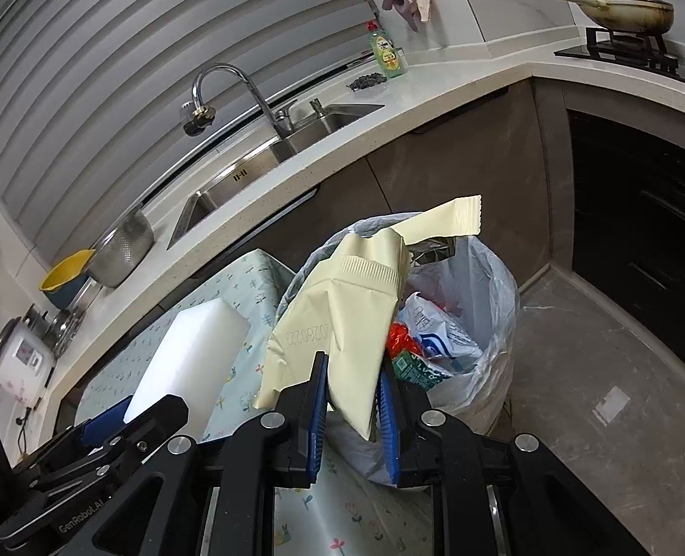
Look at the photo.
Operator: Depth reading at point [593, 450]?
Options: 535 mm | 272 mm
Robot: 535 mm
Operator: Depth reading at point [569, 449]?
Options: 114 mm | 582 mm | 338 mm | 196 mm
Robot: 582 mm
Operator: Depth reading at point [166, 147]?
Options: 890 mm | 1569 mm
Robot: 890 mm
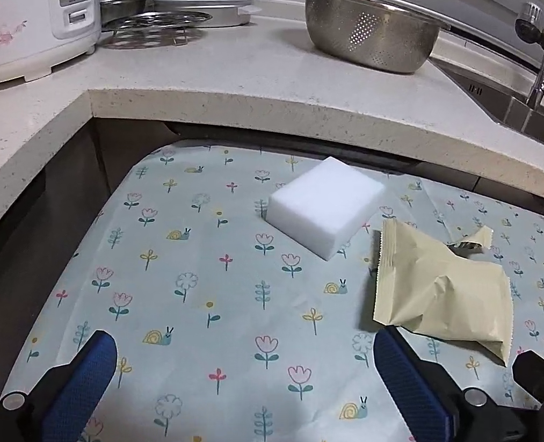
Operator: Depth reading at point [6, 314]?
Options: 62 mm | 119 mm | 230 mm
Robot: 230 mm
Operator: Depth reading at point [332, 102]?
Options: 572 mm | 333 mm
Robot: 333 mm
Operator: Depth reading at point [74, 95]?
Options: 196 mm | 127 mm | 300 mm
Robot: 300 mm
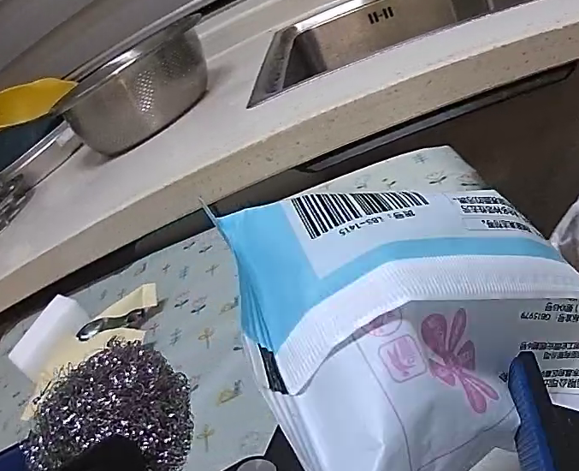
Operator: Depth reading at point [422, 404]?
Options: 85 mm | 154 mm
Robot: 85 mm
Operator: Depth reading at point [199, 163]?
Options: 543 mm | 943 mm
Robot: 543 mm
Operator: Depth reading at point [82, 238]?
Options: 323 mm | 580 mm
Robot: 580 mm
